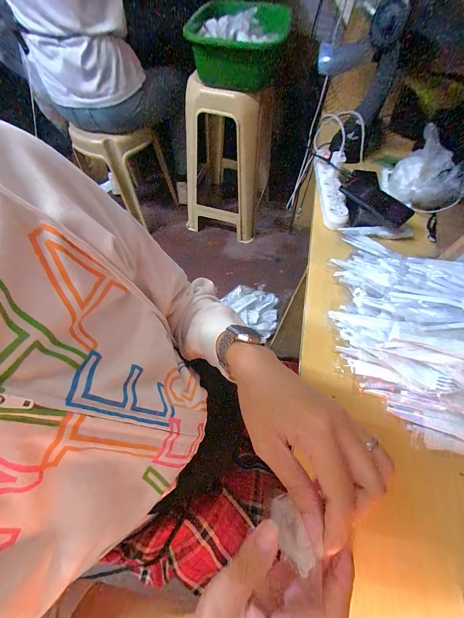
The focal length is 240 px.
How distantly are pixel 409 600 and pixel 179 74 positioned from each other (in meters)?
1.346

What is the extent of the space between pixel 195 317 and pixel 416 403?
36.7cm

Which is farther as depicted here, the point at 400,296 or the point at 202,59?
the point at 202,59

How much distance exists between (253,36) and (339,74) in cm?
31.8

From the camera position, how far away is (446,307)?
1.226ft

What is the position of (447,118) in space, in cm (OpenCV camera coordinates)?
(47.3, -41.5, 54.8)

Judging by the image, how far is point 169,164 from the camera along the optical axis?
1.180m

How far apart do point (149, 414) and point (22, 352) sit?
0.101m

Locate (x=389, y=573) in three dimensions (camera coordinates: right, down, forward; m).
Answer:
(0.203, 0.344, 0.298)

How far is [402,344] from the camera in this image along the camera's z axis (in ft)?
1.192

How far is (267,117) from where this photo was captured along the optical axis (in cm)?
92.2

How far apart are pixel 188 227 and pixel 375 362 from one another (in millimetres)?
1176

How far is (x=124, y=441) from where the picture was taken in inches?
7.12

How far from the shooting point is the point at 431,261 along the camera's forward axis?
1.456 feet

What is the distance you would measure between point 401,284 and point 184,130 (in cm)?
102.1

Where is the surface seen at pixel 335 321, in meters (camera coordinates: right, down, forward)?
(0.189, 0.026, 0.444)

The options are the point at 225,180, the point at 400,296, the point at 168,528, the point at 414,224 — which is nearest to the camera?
the point at 168,528

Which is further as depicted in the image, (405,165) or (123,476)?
(405,165)

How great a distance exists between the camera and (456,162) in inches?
21.14

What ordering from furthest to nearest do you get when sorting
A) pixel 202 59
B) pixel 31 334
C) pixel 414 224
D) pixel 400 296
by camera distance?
pixel 202 59 > pixel 414 224 > pixel 400 296 > pixel 31 334

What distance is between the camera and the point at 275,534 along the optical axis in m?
0.152

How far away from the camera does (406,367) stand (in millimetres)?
369
